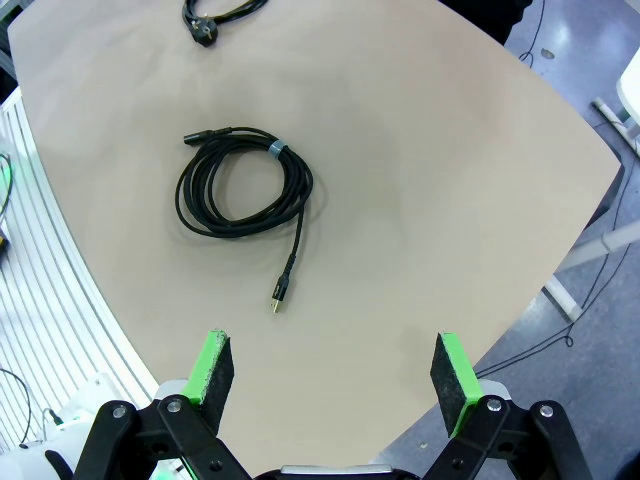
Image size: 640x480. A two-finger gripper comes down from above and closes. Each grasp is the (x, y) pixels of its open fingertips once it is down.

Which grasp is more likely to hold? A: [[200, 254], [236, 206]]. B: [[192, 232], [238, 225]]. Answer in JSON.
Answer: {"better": "A", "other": "too_narrow"}

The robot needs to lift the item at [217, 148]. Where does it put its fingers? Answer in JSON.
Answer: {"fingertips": [[198, 247], [231, 210]]}

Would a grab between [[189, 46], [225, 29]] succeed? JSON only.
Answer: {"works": true}

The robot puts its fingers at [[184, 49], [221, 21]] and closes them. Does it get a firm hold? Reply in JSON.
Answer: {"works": true}

